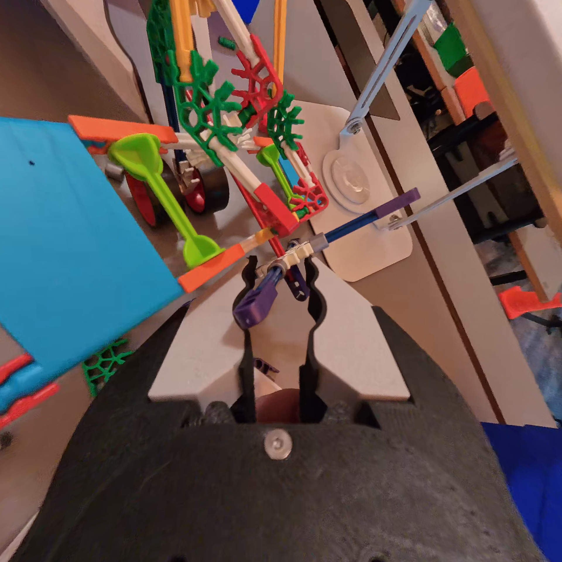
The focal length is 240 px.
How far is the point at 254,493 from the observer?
0.140ft

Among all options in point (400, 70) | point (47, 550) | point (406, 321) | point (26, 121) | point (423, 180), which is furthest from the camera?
point (400, 70)

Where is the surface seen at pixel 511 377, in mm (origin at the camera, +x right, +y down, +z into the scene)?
(369, 154, 378)

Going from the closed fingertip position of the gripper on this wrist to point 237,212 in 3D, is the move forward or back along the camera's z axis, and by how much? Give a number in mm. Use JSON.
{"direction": "forward", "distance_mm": 56}

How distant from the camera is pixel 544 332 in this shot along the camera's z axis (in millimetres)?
2907

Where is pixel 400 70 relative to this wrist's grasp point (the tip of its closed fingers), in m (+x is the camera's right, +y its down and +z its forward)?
(0.736, -1.281, 1.300)

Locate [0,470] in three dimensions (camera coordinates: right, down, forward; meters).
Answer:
(-0.130, 0.088, 0.109)

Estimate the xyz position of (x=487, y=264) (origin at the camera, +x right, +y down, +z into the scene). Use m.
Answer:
(2.234, -0.182, 2.547)

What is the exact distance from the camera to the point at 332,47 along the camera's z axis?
0.368 metres

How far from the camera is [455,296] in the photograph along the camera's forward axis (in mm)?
357

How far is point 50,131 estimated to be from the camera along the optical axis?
0.205 ft

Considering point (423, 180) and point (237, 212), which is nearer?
point (237, 212)

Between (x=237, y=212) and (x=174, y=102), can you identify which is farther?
(x=237, y=212)

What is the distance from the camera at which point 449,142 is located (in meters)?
1.052

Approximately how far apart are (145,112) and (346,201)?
20.7 cm

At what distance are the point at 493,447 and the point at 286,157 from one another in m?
0.347

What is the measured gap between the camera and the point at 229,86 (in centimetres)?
8.5

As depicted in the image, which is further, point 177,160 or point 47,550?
point 177,160

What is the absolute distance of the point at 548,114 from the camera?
0.124 meters

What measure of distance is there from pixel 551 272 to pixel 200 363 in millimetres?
1919

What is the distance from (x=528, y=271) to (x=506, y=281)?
406 mm

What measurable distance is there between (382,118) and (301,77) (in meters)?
0.165

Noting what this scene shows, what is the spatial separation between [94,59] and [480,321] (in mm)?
513

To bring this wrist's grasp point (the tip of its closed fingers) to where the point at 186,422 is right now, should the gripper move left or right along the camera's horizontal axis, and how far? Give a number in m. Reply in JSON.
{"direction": "left", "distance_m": 0.024}

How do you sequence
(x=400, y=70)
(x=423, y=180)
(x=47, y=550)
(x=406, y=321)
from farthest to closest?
(x=400, y=70), (x=423, y=180), (x=406, y=321), (x=47, y=550)

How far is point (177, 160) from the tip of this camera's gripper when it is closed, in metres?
0.094

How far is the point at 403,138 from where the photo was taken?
41.0 centimetres
